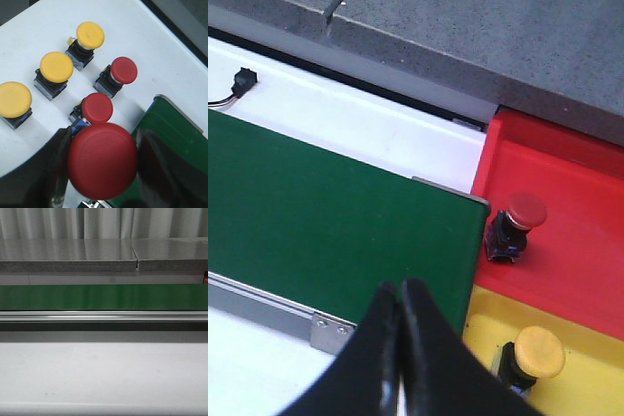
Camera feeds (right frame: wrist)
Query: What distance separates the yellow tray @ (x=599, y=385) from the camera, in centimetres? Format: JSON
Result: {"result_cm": 41.2}
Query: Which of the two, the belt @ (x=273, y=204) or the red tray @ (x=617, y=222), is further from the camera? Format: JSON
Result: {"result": "red tray"}
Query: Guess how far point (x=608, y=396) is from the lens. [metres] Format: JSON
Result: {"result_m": 0.408}
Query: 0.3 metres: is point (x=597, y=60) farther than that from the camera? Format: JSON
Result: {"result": true}
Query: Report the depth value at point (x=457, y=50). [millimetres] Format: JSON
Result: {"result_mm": 511}
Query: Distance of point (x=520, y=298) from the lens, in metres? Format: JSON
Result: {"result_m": 0.411}
